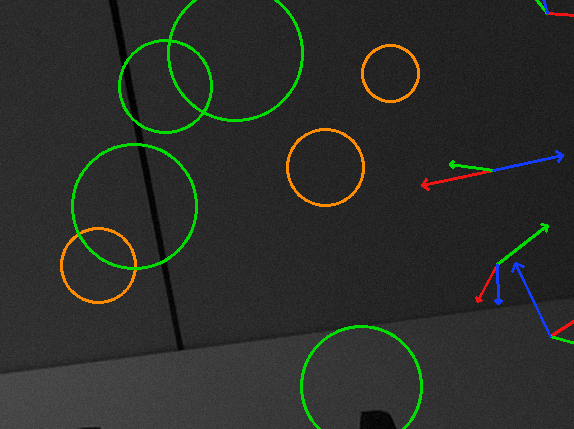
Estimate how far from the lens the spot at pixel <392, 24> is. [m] 0.365m
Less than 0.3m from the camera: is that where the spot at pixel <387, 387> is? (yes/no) no
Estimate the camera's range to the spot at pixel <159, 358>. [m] 0.453m
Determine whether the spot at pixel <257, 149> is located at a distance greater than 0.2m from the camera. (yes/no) yes
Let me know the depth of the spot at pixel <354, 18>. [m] 0.360m
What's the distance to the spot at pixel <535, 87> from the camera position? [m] 0.399m
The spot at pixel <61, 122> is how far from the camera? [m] 0.362m
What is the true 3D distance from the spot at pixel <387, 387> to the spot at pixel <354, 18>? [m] 0.240m
